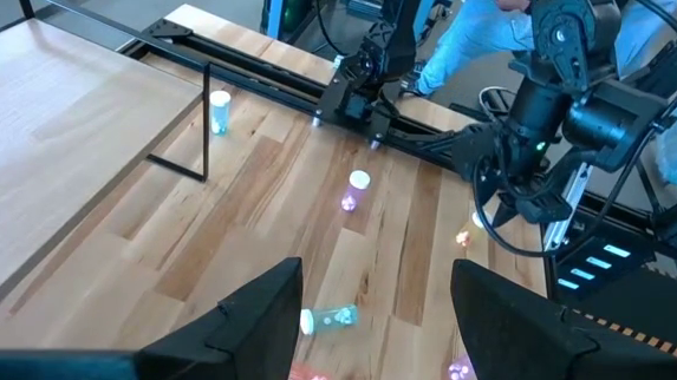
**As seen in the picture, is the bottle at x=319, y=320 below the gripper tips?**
yes

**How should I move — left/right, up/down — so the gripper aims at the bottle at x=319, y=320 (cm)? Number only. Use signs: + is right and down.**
(-4.5, 20.8)

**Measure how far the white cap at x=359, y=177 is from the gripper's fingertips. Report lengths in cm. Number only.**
40.4

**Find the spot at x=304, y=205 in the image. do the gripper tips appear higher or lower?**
lower

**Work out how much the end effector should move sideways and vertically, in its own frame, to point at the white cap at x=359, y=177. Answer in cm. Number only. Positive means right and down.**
(0.1, 7.7)

